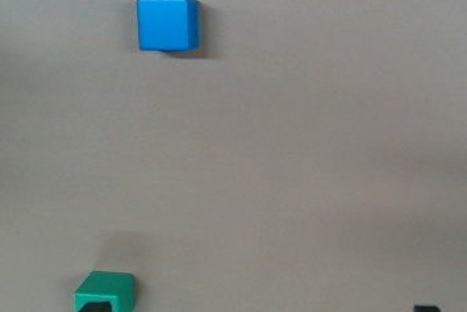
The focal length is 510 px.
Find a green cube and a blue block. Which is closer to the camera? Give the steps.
Green cube: at (101, 287), depth: about 56.3 cm
Blue block: at (169, 19), depth: about 48.1 cm
Depths: 48.1 < 56.3
Closer: blue block
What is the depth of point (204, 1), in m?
0.524
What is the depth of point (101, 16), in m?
0.527
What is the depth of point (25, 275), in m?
0.594
